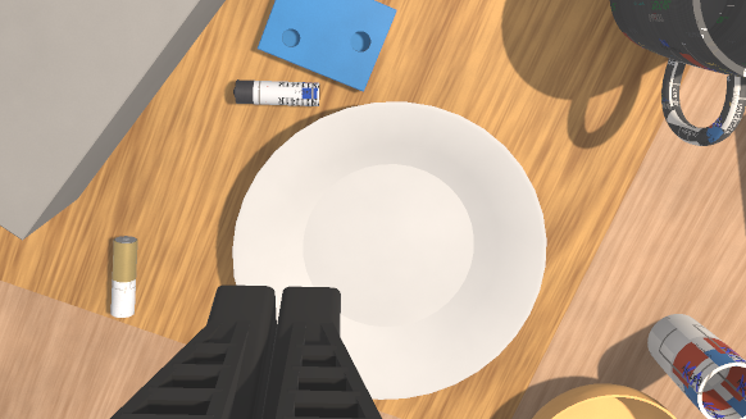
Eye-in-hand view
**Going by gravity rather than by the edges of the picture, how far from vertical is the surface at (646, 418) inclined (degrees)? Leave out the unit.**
48

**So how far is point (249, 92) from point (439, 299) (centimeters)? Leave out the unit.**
18.2

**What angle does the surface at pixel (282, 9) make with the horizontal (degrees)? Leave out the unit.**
0

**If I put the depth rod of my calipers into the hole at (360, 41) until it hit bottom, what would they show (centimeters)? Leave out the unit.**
0.8

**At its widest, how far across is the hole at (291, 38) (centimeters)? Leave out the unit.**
1.1

